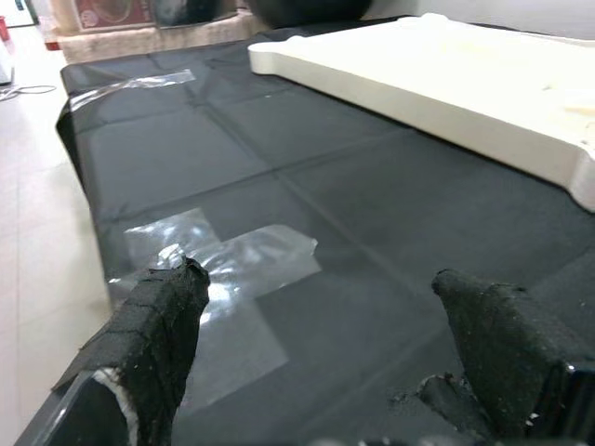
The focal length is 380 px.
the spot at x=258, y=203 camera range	0.298 m.
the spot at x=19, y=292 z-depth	1.111 m.
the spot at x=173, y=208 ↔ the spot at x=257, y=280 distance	0.109 m.
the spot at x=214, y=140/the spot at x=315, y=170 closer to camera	The spot at x=315, y=170.
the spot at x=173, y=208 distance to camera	0.296 m.
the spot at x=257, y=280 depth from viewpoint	0.229 m.
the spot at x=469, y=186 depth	0.305 m.
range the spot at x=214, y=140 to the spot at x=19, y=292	1.069 m.
